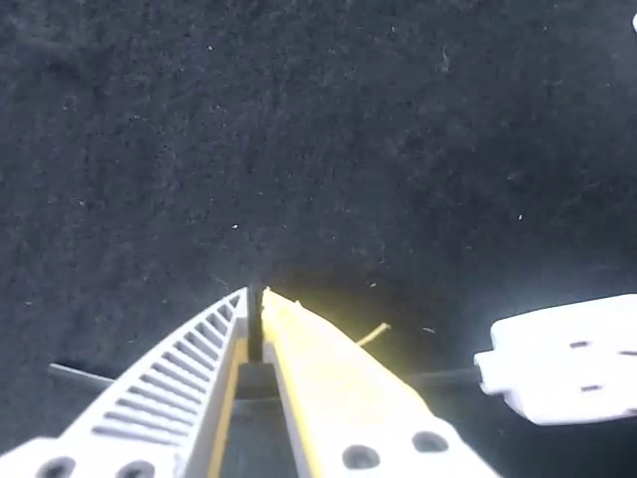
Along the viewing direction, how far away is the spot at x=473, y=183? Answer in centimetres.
Approximately 14.2 cm.
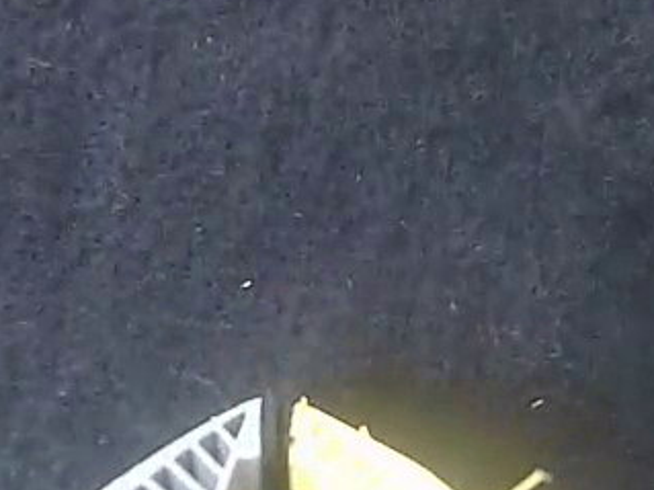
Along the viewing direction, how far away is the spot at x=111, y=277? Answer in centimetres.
Approximately 14.6 cm.
